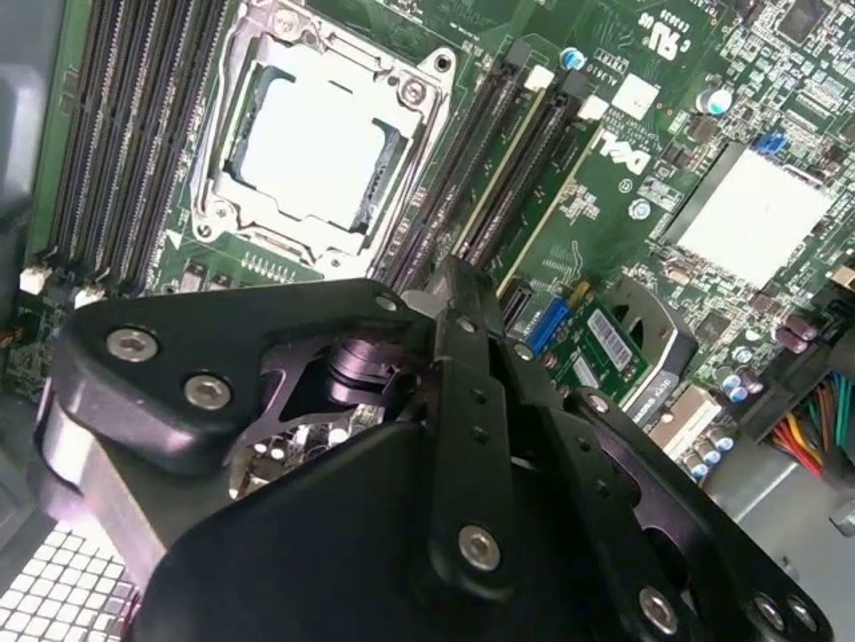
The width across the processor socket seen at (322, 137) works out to 2.9 inches.
